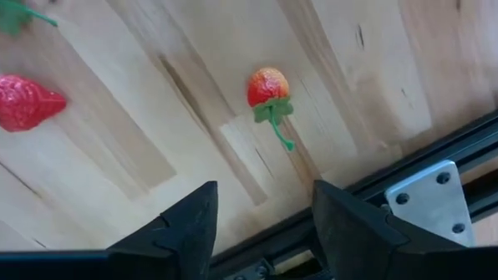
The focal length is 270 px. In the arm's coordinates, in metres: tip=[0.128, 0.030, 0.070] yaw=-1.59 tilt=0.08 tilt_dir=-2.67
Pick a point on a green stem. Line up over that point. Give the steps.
Green stem: at (276, 129)
Spot straight below the gripper: (255, 125)
Error right in the image ≈ 0.014 m
Error up in the image ≈ -0.002 m
Image right, in the arm's axes = (cos(yaw), sin(yaw)) = (cos(-1.59), sin(-1.59)) = (-0.019, -1.000)
Image up, in the arm's axes = (-sin(yaw), cos(yaw)) = (1.000, -0.019)
Move = error right × image right + error up × image up = 0.014 × (-0.019, -1.000) + (-0.002) × (1.000, -0.019) = (-0.002, -0.014) m
New position = tip + move = (0.128, 0.030) + (-0.002, -0.014) = (0.126, 0.016) m
Distance to move = √((-0.002)² + (-0.014)²) = 0.014 m
Already lined up (within 0.02 m)? 0.014 < 0.02, so yes
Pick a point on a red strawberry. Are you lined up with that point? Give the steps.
Red strawberry: at (25, 99)
Spot straight below the gripper: (255, 125)
Error right in the image ≈ -0.127 m
Error up in the image ≈ 0.027 m
Image right, in the arm's axes = (cos(yaw), sin(yaw)) = (cos(-1.59), sin(-1.59)) = (-0.019, -1.000)
Image up, in the arm's axes = (-sin(yaw), cos(yaw)) = (1.000, -0.019)
Move = error right × image right + error up × image up = -0.127 × (-0.019, -1.000) + 0.027 × (1.000, -0.019) = (0.029, 0.126) m
New position = tip + move = (0.128, 0.030) + (0.029, 0.126) = (0.157, 0.156) m
Distance to move = √(0.029² + 0.126²) = 0.129 m
Lined up (within 0.02 m)? 0.129 ≥ 0.02, so no
